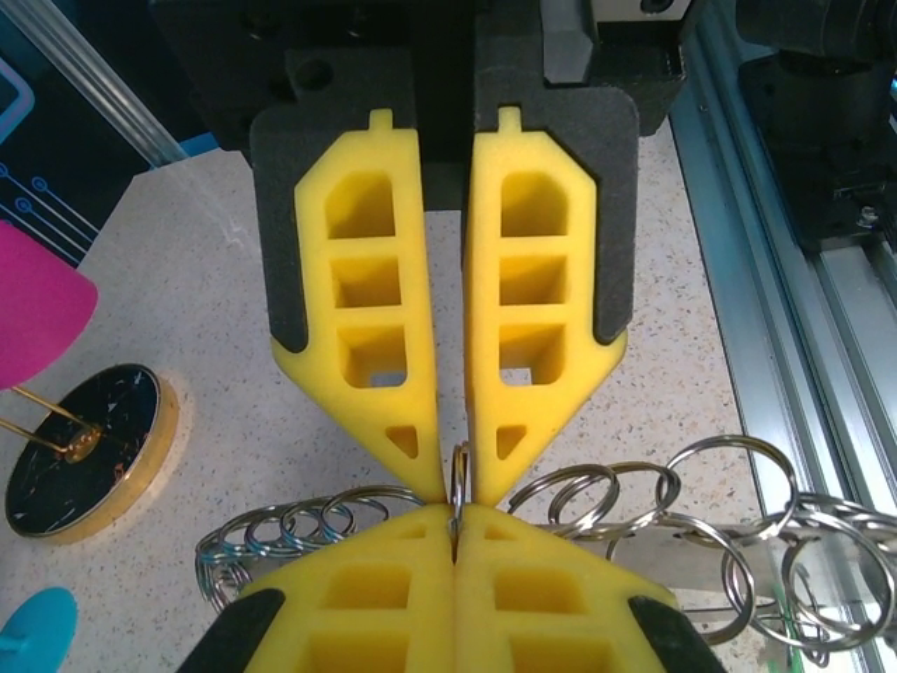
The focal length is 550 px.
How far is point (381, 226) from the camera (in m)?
0.097
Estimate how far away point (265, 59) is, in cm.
9.4
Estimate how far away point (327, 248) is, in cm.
8.6
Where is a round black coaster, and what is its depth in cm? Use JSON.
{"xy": [60, 501], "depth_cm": 41.8}
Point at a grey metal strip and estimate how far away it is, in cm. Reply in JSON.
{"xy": [42, 28], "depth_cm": 66.2}
